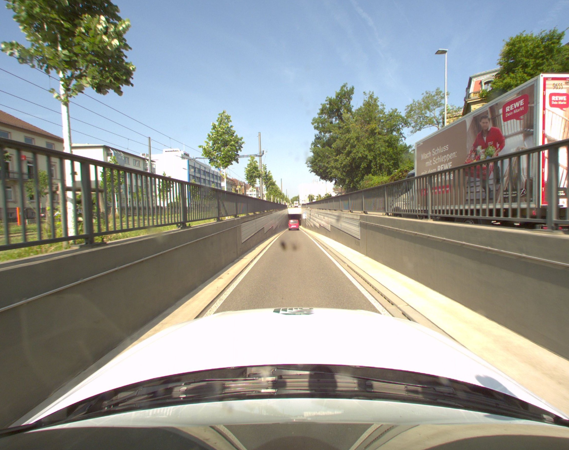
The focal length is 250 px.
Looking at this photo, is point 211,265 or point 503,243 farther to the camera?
point 211,265

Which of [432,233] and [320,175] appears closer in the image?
[432,233]

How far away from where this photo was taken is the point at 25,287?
200 centimetres

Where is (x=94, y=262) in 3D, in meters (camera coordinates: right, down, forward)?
(-2.03, 0.39, 2.69)

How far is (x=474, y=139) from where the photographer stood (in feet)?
17.7

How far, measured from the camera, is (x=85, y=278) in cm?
254

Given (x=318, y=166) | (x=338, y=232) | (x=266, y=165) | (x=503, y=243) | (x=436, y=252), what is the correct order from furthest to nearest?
(x=318, y=166)
(x=266, y=165)
(x=338, y=232)
(x=436, y=252)
(x=503, y=243)

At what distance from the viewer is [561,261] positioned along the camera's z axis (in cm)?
245

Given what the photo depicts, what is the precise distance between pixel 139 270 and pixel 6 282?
1.58 meters

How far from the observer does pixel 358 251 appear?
10.4 metres

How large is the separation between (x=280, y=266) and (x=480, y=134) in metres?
6.09

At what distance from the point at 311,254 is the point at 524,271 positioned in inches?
305

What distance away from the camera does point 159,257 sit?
3.98 meters

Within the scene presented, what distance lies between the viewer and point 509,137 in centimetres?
451

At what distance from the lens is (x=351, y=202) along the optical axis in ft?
40.1

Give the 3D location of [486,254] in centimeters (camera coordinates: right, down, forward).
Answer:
(286, 41, 342)

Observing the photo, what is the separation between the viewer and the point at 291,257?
9.58 meters

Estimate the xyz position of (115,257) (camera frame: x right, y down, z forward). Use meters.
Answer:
(-2.01, 0.38, 2.99)

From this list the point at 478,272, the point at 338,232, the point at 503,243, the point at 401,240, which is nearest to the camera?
the point at 503,243

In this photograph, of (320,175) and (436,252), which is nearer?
(436,252)

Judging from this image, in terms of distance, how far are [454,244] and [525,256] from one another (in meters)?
1.28

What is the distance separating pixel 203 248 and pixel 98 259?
3.15 metres

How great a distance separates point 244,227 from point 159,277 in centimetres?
696
